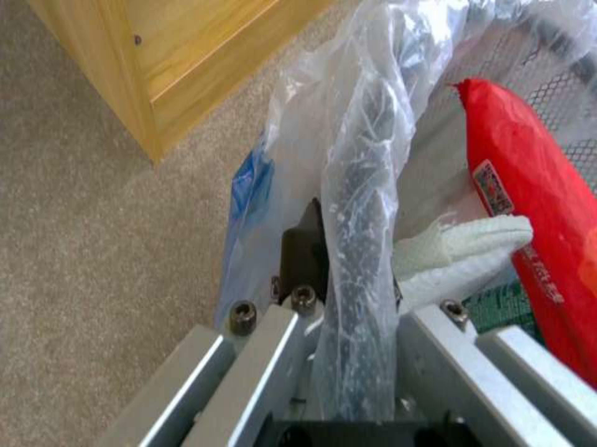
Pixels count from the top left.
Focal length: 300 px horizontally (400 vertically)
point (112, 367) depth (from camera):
14.2 inches
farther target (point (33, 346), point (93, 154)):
Point (93, 154)
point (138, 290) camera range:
15.4 inches
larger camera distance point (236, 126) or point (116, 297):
Point (236, 126)
